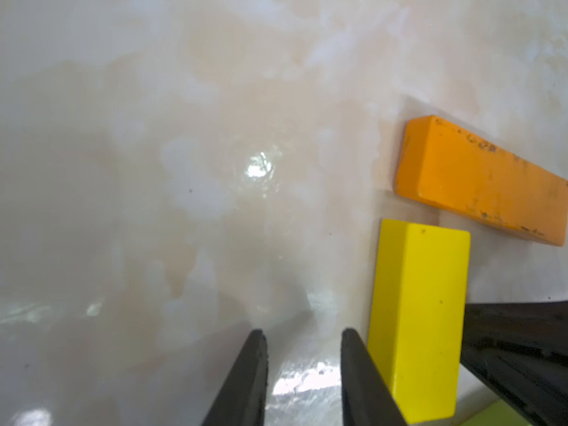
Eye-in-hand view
Seen from the hand camera, aiming at the orange block calls for a shift up.
From the lens, the orange block is about 116 mm away.
Compared with the jaws, the orange block is off to the right.
